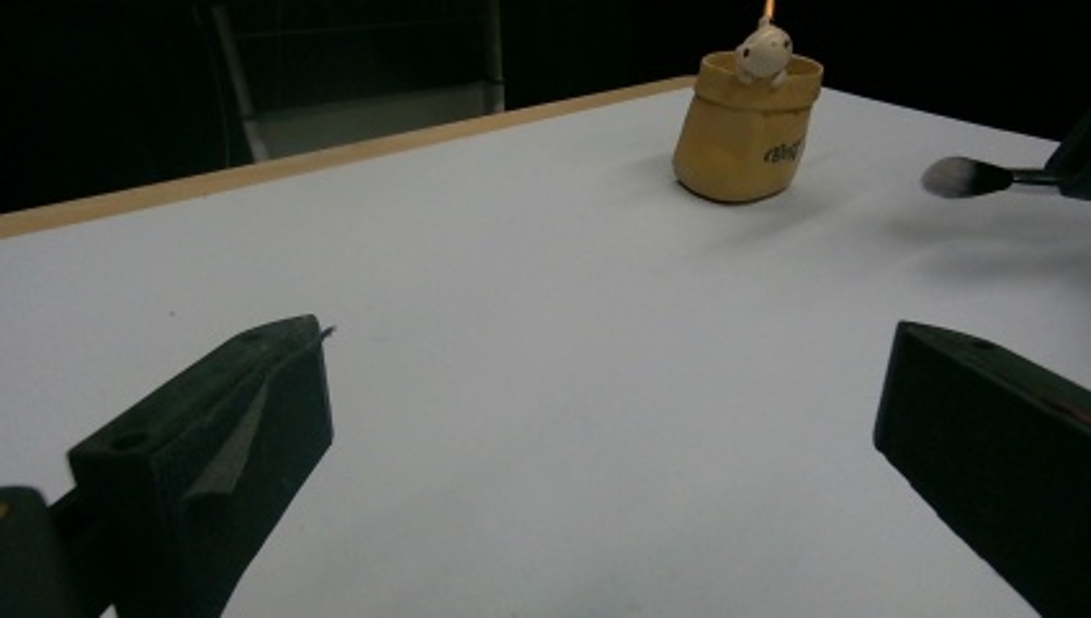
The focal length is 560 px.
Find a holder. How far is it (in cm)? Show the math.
Position in the image: (744, 137)
Opposite edges: (689, 109), (803, 141)
Apparent size = sqrt((803 - 689)^2 + (141 - 109)^2) = 118 px
Real size: about 7.3 cm
Distance from the camera = focal length * real size / apparent size = 560 * 7.3 / 118 = 34.6 cm
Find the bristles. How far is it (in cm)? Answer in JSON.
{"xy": [963, 178], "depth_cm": 28.0}
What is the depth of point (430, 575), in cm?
15.7
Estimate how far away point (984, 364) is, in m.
0.075
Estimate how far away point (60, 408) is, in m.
0.206
